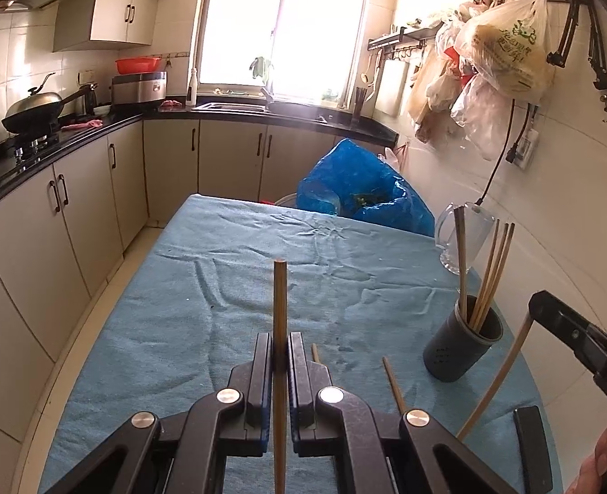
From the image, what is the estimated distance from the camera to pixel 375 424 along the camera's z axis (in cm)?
6.6

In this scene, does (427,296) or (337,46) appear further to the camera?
(337,46)

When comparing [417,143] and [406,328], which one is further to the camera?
[417,143]

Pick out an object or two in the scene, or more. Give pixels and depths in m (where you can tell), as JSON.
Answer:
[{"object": "counter", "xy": [57, 147], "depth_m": 0.687}, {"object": "dark grey utensil cup", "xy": [460, 344], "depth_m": 0.289}, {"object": "blue plastic bag", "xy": [363, 188], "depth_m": 0.908}, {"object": "wooden chopstick", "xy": [280, 300]}, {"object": "cloth", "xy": [200, 328], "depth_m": 0.319}]

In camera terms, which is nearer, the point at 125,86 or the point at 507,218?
the point at 507,218

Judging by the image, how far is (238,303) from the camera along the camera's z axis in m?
0.369

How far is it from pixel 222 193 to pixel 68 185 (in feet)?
2.997

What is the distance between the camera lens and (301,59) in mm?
1685

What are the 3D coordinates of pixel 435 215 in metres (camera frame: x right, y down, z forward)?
(0.524, -0.131, 1.010)

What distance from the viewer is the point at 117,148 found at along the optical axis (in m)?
1.090

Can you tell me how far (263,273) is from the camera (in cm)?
43.3

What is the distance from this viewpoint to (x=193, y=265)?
1.353 feet

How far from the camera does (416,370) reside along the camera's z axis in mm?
334

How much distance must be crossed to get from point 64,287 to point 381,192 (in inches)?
50.04

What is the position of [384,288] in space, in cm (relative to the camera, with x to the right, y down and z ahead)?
(14.2, 7.0, 46.5)

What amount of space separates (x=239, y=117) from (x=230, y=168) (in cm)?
30.2

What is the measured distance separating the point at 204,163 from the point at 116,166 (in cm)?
51.1

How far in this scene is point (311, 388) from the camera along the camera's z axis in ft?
0.268
